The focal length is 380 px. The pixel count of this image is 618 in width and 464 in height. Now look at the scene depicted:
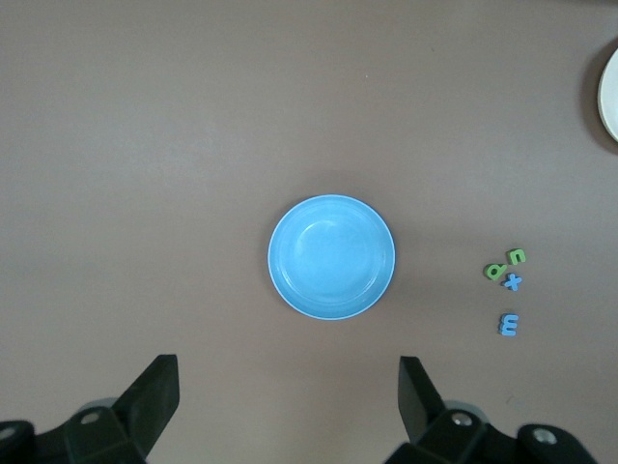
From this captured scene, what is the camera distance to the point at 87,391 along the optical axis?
0.633 metres

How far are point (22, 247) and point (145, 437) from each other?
63.4 centimetres

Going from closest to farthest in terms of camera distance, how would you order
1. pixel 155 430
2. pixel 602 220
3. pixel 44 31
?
1. pixel 155 430
2. pixel 44 31
3. pixel 602 220

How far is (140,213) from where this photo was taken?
60.1cm

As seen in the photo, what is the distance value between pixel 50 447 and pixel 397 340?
0.587m

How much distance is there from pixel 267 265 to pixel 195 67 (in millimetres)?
330

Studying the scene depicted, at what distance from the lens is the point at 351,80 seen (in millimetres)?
584

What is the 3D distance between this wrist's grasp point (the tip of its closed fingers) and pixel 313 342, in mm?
482

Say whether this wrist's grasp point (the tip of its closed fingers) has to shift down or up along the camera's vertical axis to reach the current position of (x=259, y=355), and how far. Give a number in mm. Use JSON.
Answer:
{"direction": "down", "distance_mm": 139}

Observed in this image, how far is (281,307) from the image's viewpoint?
623 mm

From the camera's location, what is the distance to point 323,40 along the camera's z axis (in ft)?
1.891

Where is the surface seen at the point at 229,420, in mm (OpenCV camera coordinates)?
(-144, 320, 645)

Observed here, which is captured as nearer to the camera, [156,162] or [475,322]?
[156,162]

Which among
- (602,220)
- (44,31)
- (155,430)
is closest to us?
(155,430)

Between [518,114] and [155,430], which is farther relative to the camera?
[518,114]

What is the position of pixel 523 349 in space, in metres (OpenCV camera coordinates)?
(0.365, 0.195, 0.640)

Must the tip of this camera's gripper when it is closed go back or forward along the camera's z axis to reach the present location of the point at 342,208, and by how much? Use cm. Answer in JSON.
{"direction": "forward", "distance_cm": 43.2}

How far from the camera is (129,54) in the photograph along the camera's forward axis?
0.572 meters

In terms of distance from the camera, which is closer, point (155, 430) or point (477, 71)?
point (155, 430)

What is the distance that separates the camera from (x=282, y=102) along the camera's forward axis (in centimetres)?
58.6

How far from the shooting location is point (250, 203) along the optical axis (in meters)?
0.602

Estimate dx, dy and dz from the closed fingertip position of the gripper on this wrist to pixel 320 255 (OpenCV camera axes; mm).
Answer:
(23, -31, 444)

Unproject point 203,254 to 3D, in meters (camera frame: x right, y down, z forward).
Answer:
(-0.178, 0.030, 0.611)

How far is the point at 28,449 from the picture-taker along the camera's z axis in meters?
0.098

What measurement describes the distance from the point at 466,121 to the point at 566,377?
47.6 centimetres

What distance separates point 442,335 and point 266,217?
1.174ft

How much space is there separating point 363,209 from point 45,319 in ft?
1.820
